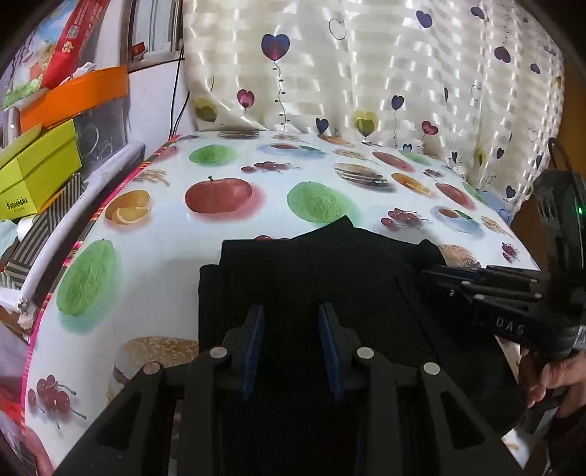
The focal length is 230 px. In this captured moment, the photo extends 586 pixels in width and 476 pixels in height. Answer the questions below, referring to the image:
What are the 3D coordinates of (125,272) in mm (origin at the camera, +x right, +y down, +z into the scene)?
(-143, 18, 158)

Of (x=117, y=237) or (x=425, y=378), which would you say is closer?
(x=425, y=378)

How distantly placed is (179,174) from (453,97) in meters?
0.716

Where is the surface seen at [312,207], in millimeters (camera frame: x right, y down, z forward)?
(27, -51, 251)

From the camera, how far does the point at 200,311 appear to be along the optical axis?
13.7cm

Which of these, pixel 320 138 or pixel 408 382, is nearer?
pixel 408 382

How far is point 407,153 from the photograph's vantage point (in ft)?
1.644

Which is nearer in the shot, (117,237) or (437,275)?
(437,275)

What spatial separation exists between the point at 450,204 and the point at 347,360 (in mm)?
386

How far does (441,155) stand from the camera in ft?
1.692

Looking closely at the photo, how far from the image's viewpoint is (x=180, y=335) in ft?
0.433

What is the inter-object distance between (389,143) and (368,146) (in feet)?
0.397

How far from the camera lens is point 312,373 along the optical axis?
0.124m

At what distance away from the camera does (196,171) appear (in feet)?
0.958

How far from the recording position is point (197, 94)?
0.334 meters

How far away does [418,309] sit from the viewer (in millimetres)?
161

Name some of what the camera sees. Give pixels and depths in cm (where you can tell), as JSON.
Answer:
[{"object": "black pants", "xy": [315, 278], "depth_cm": 17.4}, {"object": "yellow-green box", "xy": [36, 175]}, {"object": "table", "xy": [164, 227], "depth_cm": 20.3}, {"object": "heart-patterned curtain", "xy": [366, 66], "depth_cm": 36.8}]

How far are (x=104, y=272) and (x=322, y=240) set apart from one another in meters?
0.207
